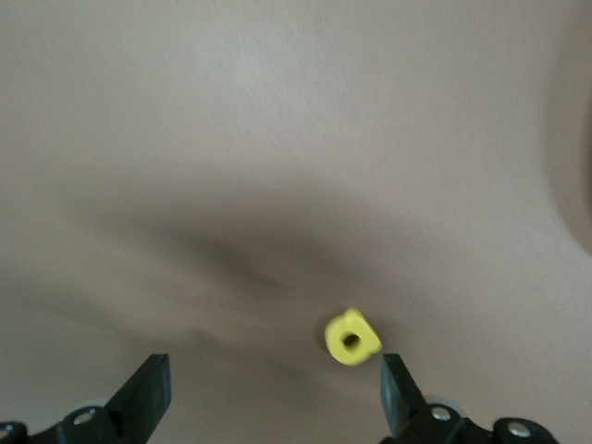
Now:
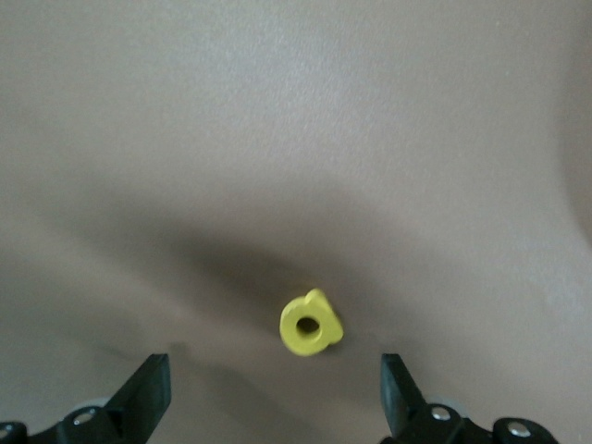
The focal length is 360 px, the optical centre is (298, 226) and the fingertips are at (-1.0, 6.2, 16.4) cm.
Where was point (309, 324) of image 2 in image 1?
[351, 338]
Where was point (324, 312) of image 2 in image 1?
[363, 326]
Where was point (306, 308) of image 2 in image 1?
[348, 326]
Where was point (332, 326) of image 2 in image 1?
[370, 339]
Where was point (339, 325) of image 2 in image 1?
[377, 335]
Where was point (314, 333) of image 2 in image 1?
[355, 345]
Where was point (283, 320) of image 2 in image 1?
[329, 337]
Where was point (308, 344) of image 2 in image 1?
[352, 355]
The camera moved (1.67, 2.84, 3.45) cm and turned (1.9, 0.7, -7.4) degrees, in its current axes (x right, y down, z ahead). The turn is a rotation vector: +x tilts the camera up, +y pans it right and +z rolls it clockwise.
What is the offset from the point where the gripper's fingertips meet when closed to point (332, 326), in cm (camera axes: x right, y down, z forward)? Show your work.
Match in image 1: (370, 339)
Lens distortion: small
With the camera's turn undone = (370, 339) rotated by (-1.9, -0.7, 7.4) degrees = (350, 360)
Parallax in y = 360 - 326 = 34 px
Pixels from centre = 360 - 226 = 134 px
Depth = (focal length * move down - pixels from centre * move ahead) / parallax = (360 * 2.84 - 134 * 3.45) / 34 = (1022.4 - 462.3) / 34 = 560.1 / 34 = 16.5 cm
Right of the camera = (x - centre x) * depth / focal length = (332 - 298) * 16.5 / 360 = 1.6 cm
Down from the camera = (y - centre y) * depth / focal length = (326 - 226) * 16.5 / 360 = 4.6 cm
From the fingertips = (right, down, depth) - fingertips = (1.6, 4.6, 16.5) - (-1.0, 6.2, 16.4) = (2.6, -1.6, 0.1) cm
Would the fingertips close on that exact spot? maybe
